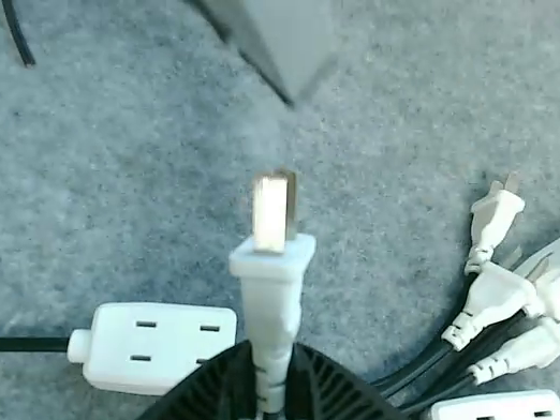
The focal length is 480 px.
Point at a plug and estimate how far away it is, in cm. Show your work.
Pixel: (141, 348)
Opposite edges: (148, 394), (154, 303)
Size in pixels = sqrt((154 - 148)**2 + (394 - 303)**2) = 91 px
Actual size ~ 3.2 cm
Depth = focal length * actual size / size in pixels = 480 * 3.2 / 91 = 16.9 cm
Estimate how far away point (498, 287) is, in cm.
20.6
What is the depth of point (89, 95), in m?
0.236
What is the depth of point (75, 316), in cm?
19.1
